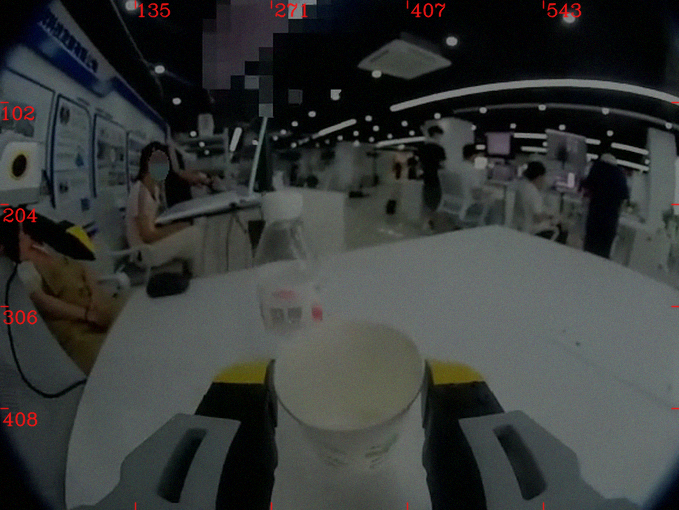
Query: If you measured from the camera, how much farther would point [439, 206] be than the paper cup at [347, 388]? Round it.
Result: 281 centimeters
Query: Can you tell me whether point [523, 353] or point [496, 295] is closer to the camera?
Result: Point [523, 353]
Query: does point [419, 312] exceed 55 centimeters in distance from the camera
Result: Nope
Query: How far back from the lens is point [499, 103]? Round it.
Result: 363 centimeters
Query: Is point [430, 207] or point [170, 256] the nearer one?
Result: Point [170, 256]
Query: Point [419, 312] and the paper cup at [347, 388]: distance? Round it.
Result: 27 centimeters
